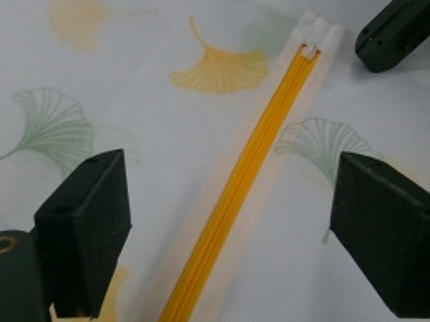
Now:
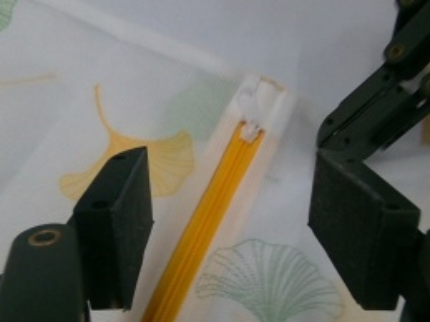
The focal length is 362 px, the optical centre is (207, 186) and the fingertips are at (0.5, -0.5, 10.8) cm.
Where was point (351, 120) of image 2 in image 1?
[383, 28]
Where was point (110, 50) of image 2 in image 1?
out of view
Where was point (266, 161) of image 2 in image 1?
[323, 72]
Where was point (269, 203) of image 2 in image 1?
[326, 99]
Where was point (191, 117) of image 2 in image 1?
[265, 39]
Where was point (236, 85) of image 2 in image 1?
[297, 20]
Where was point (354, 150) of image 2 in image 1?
[384, 52]
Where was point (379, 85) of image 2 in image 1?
out of view
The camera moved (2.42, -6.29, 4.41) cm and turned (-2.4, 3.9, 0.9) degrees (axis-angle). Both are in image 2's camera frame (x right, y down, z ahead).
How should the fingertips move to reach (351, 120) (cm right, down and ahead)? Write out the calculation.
In image 1: (383, 28)
Lens distortion: small
Corrected for the turn = (383, 28) rotated by (2.4, -3.9, -0.9) degrees = (354, 12)
Disparity in y = 12 − 120 = -108 px
Pixels from centre = 12 − 186 = -174 px
Depth = (focal length × move down − pixels from centre × move ahead) / disparity = (362 × (-6.29) − (-174) × 4.41) / (-108) = (-2276.98 − (-767.34)) / (-108) = -1509.64 / (-108) = 14.0 cm
Right of the camera = (x − centre x) × depth / focal length = (351 − 207) × 14.0 / 362 = 5.6 cm
Down from the camera = (y − centre y) × depth / focal length = (120 − 186) × 14.0 / 362 = -2.6 cm
Offset = (right, down, depth) − fingertips = (5.6, -2.6, 14.0) − (0.5, -0.5, 10.8) = (5.1, -2.1, 3.2) cm
Is that point where the fingertips would close? no
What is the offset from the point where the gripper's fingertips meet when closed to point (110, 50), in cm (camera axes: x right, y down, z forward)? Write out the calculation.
In image 1: out of view, so can't triangulate
Depth by eye ≈ 17.1 cm
Right of the camera = (x − centre x) × depth / focal length = (110 − 207) × 17.1 / 362 = -4.6 cm
Down from the camera = (y − centre y) × depth / focal length = (50 − 186) × 17.1 / 362 = -6.4 cm
Offset = (right, down, depth) − fingertips = (-4.6, -6.4, 17.1) − (0.5, -0.5, 10.8) = (-5.1, -5.9, 6.3) cm
Is that point where the fingertips would close? no
